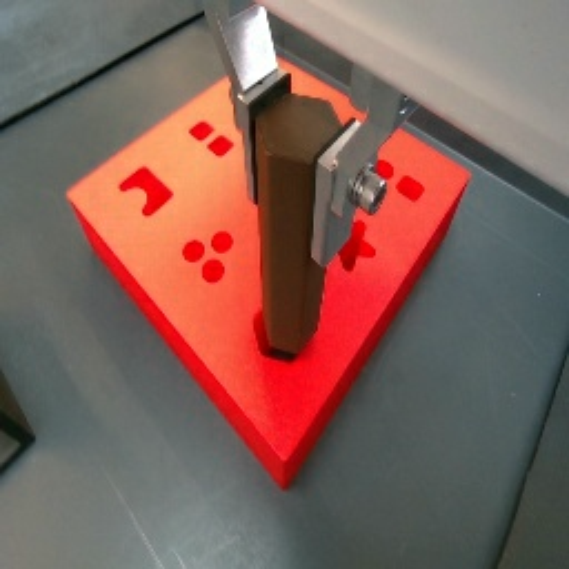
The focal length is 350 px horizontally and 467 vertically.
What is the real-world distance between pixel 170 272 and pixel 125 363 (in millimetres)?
69

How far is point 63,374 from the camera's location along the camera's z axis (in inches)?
9.94

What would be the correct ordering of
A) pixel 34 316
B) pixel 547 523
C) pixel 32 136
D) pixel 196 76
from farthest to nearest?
pixel 196 76, pixel 32 136, pixel 34 316, pixel 547 523

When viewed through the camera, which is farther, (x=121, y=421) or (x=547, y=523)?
(x=121, y=421)

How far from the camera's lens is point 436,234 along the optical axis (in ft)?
0.875

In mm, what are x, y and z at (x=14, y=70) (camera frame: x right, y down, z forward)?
(-301, -184, 392)

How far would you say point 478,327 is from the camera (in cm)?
27.1

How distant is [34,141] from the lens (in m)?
0.378

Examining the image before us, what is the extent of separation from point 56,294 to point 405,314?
0.286 meters

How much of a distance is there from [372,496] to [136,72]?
45.1cm

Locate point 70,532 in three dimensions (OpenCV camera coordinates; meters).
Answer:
(-0.125, 0.112, 0.206)

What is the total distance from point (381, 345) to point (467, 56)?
0.217m

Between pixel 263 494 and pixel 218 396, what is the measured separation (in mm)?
54

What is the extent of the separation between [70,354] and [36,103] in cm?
27.6

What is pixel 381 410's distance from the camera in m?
0.241

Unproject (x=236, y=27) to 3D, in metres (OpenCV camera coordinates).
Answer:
(-0.015, -0.068, 0.121)

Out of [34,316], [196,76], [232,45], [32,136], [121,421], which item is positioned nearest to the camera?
[232,45]

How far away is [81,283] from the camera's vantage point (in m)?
0.290

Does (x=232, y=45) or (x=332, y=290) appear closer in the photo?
(x=232, y=45)

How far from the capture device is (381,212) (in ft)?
0.849

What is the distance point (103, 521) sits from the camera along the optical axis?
0.684ft

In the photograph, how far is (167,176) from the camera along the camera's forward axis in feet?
0.908

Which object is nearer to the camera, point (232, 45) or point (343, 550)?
point (232, 45)
